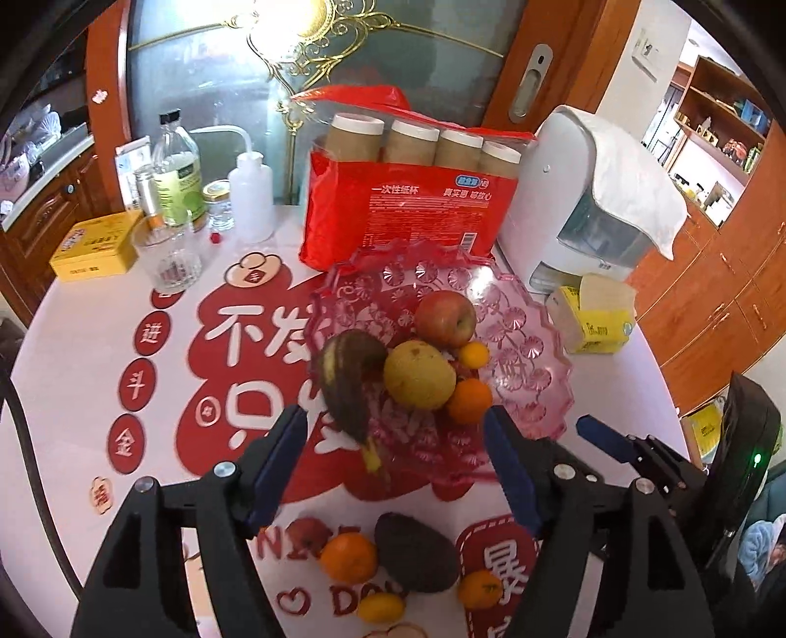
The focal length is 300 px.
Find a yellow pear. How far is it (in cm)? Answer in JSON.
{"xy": [418, 375], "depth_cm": 24.2}
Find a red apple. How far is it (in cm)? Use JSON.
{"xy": [446, 318], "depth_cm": 30.4}
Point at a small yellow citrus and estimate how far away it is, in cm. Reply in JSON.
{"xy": [474, 354], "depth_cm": 31.7}
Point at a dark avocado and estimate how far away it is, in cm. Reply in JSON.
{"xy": [416, 552], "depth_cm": 17.7}
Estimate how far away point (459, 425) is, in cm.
29.8
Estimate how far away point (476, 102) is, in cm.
36.8
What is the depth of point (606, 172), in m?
0.246
